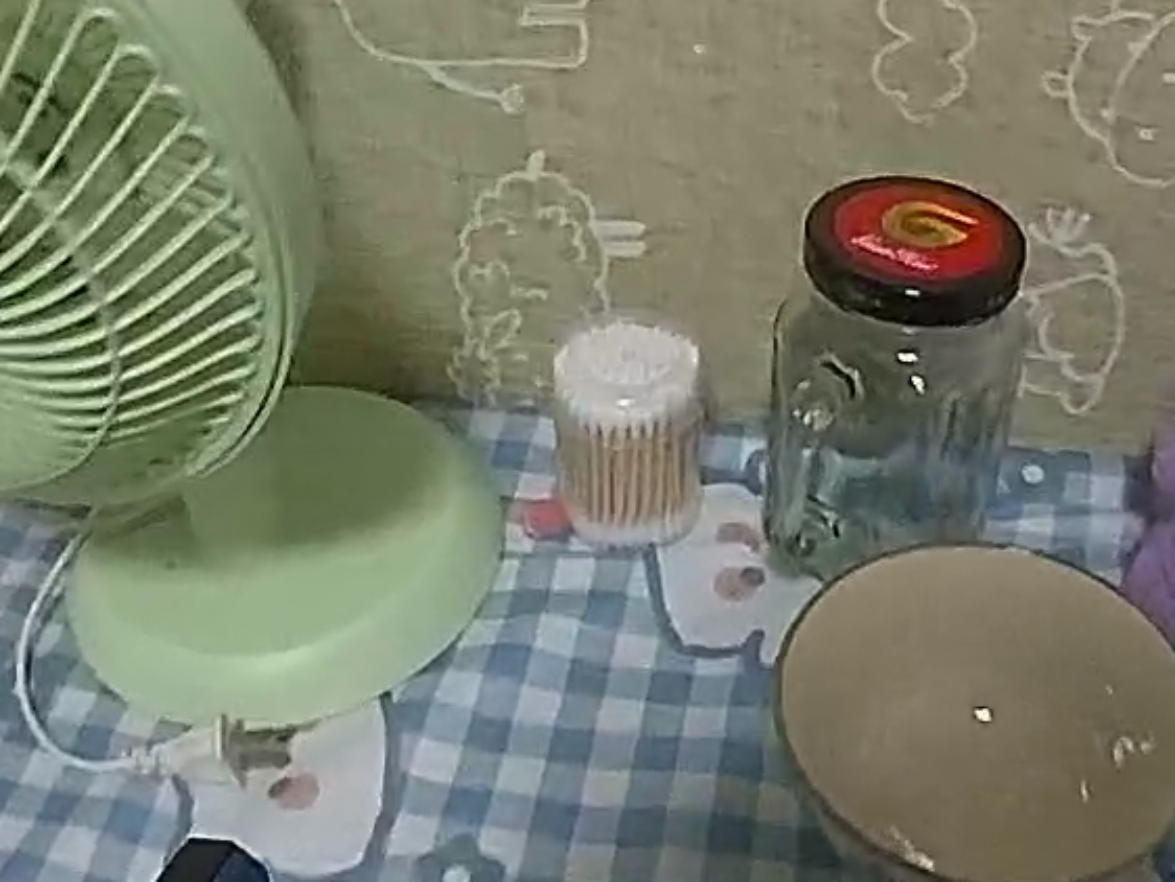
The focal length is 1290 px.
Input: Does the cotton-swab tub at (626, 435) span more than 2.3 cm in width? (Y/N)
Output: Y
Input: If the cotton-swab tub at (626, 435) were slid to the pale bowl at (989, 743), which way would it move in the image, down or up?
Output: down
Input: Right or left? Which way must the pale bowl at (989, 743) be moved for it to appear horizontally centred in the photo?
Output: left
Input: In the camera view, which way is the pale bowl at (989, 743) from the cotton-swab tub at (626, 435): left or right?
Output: right
